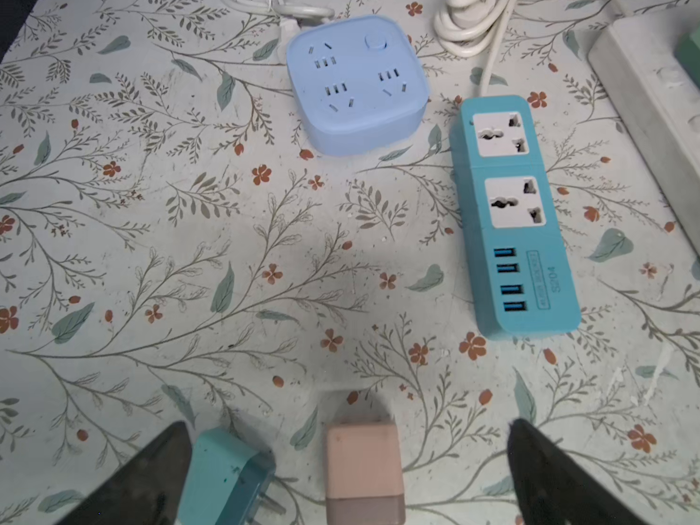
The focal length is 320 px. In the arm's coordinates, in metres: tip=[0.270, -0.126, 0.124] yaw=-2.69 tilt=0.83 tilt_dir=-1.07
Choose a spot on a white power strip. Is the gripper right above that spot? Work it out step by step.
White power strip: at (681, 146)
Going straight down, the gripper lands at: (353, 411)
Offset right in the image ≈ 0.224 m
Offset up in the image ≈ 0.156 m
Image right, in the arm's axes = (cos(yaw), sin(yaw)) = (cos(-2.69), sin(-2.69)) = (-0.900, -0.436)
Image up, in the arm's axes = (-sin(yaw), cos(yaw)) = (0.436, -0.900)
Move = offset right × image right + offset up × image up = 0.224 × (-0.900, -0.436) + 0.156 × (0.436, -0.900) = (-0.134, -0.238) m
Target = tip + move = (0.270, -0.126) + (-0.134, -0.238) = (0.136, -0.364) m
Length of the move = √((-0.134)² + (-0.238)²) = 0.273 m
Lined up (within 0.02 m)? 0.273 ≥ 0.02, so no
